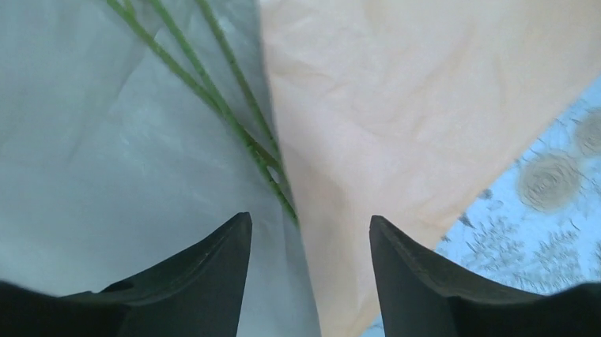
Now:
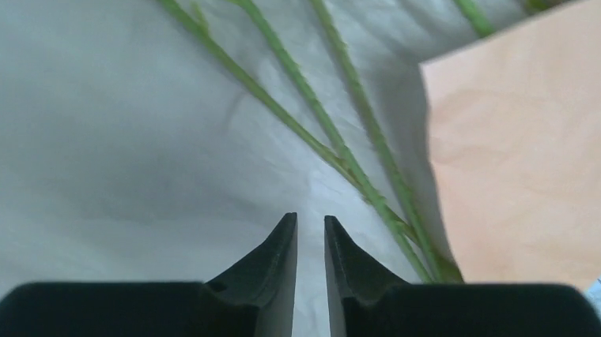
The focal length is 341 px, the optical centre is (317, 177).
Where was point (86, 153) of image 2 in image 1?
[17, 88]
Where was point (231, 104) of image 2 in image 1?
[148, 53]
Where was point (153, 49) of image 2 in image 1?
[88, 2]
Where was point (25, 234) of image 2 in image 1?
out of view
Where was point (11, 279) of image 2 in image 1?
out of view
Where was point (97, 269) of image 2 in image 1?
[8, 206]
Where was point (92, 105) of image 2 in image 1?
[30, 44]
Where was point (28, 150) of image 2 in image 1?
out of view
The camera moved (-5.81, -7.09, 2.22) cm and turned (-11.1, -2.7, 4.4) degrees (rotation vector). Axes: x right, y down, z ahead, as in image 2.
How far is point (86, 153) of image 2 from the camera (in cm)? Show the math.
In image 1: (17, 88)
Lens distortion: small
With the camera's turn undone = (17, 88) rotated by (11.1, 2.7, -4.4) degrees = (18, 42)
Disparity in y = 42 − 153 = -111 px
Pixels from centre = 42 − 177 = -135 px
Depth = (focal length × move down − pixels from centre × move ahead) ÷ disparity = (341 × (-7.09) − (-135) × 2.22) ÷ (-111) = (-2417.69 − (-299.7)) ÷ (-111) = -2117.99 ÷ (-111) = 19.1 cm
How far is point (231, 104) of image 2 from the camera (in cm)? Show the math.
In image 1: (148, 53)
Lens distortion: small
With the camera's turn undone = (148, 53) rotated by (11.1, 2.7, -4.4) degrees = (141, -10)
Disparity in y = -10 − 104 = -114 px
Pixels from centre = -10 − 177 = -187 px
Depth = (focal length × move down − pixels from centre × move ahead) ÷ disparity = (341 × (-7.09) − (-187) × 2.22) ÷ (-114) = (-2417.69 − (-415.14)) ÷ (-114) = -2002.55 ÷ (-114) = 17.6 cm
